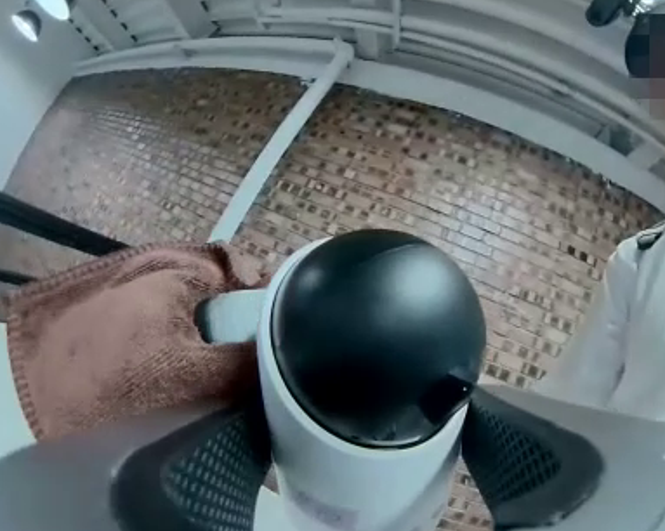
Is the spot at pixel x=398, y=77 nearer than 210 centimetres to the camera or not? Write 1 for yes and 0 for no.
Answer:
1
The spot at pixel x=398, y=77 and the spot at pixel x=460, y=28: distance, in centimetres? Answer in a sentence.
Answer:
Measured point to point, the spot at pixel x=398, y=77 and the spot at pixel x=460, y=28 are 48.7 centimetres apart.
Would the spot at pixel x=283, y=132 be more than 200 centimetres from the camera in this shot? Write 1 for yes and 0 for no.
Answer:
0
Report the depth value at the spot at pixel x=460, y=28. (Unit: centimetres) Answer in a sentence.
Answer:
The camera is separated from the spot at pixel x=460, y=28 by 93.7 centimetres.
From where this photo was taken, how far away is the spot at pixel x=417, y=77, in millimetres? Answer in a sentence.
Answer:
The spot at pixel x=417, y=77 lies at roughly 1341 millimetres from the camera.
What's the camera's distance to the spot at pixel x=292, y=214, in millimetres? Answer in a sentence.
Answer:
The range from the camera to the spot at pixel x=292, y=214 is 1298 millimetres.
